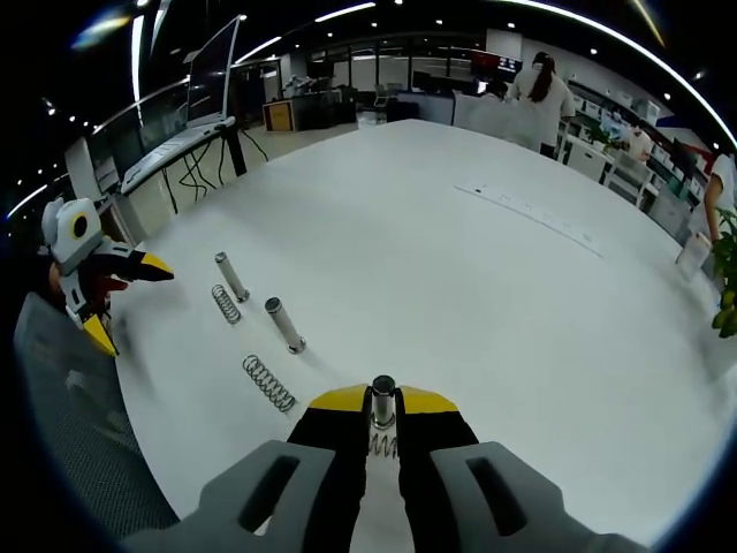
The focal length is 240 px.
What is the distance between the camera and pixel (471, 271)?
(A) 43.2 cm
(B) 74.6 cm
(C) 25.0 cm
C
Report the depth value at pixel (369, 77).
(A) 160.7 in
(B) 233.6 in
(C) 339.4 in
A
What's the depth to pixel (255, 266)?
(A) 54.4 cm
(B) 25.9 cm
B
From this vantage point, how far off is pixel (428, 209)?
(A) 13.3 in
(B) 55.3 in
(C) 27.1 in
A
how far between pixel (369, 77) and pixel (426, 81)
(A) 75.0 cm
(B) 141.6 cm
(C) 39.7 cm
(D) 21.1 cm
B
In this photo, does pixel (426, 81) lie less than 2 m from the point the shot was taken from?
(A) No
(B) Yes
A
